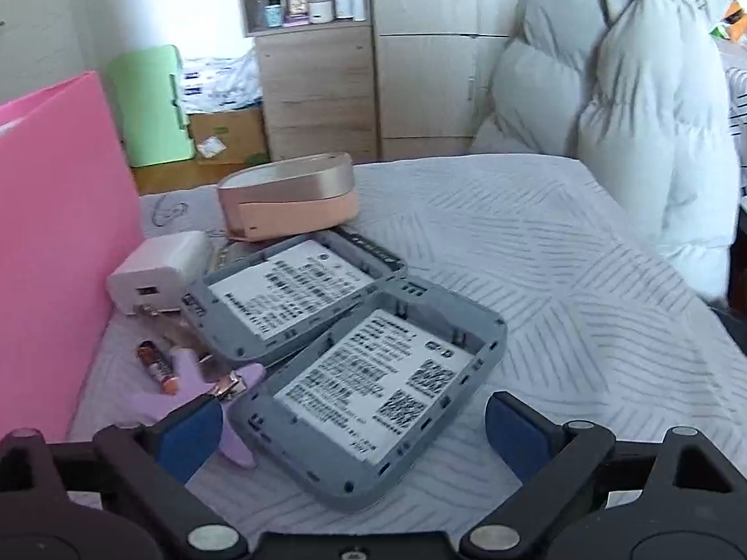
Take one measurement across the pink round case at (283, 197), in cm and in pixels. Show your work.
Actual size ≈ 6.6 cm
Edges: (222, 211), (355, 183)
Size in pixels = √((355 - 222)² + (211 - 183)²) = 136 px
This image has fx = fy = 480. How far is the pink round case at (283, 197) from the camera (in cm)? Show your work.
Distance from the camera = focal length · actual size / size in pixels = 480 · 6.6 / 136 = 23.3 cm
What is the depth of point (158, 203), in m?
0.301
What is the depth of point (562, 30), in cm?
63.1
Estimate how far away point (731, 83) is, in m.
0.458
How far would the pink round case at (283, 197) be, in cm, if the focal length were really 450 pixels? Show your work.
Distance from the camera = focal length · actual size / size in pixels = 450 · 6.6 / 136 = 21.8 cm
